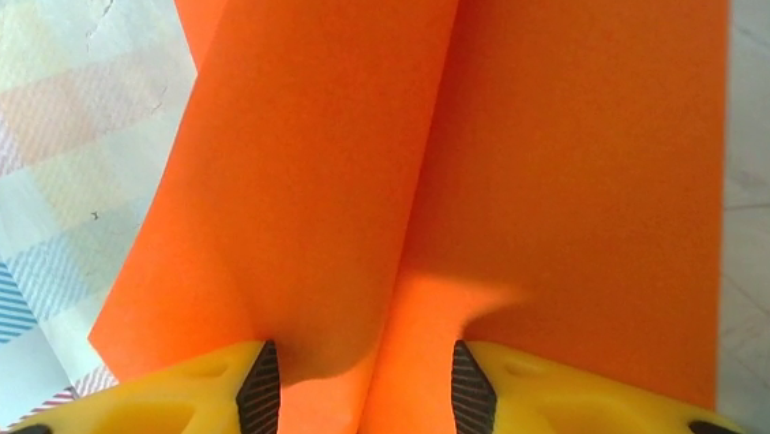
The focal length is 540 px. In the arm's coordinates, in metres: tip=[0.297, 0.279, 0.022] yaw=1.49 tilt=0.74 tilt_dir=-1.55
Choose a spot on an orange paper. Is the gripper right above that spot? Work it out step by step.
Orange paper: pixel (537, 204)
Going straight down, the gripper lands at: (376, 358)
Gap right in the picture ≈ 0.020 m
Gap up in the picture ≈ 0.037 m
Picture right, in the arm's axes = (cos(yaw), sin(yaw)) = (cos(1.49), sin(1.49)) = (0.081, 0.997)
Picture up, in the arm's axes = (-sin(yaw), cos(yaw)) = (-0.997, 0.081)
Move = gap right × picture right + gap up × picture up = 0.020 × (0.081, 0.997) + 0.037 × (-0.997, 0.081) = (-0.035, 0.023) m
New position = tip + move = (0.297, 0.279) + (-0.035, 0.023) = (0.262, 0.302) m
Length of the move = √((-0.035)² + 0.023²) = 0.042 m
Lined up (within 0.02 m)? 0.042 ≥ 0.02, so no
